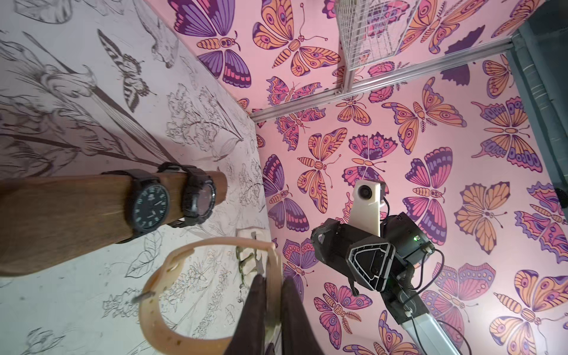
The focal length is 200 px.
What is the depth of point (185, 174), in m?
0.228
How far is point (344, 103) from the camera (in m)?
0.817
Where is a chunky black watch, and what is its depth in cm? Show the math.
Position in the image: (146, 209)
Opposite edges: (132, 169), (146, 233)
Span in pixels = √((146 − 132)² + (233 − 169)²) = 66 px
Physical span ≈ 5.2 cm
Depth = focal length × physical span ÷ span in pixels = 200 × 5.2 ÷ 66 = 15.8 cm
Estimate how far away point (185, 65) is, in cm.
43.1
